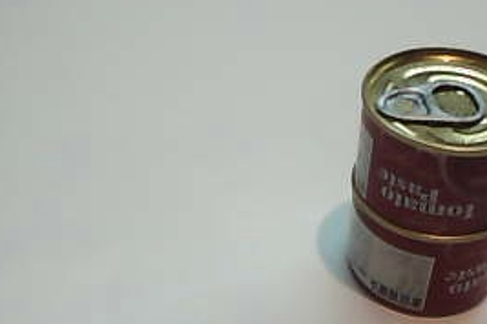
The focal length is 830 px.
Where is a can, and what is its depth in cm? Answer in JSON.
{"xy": [449, 122], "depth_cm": 24.5}
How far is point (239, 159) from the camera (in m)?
0.346
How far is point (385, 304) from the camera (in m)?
0.283
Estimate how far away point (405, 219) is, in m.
0.254
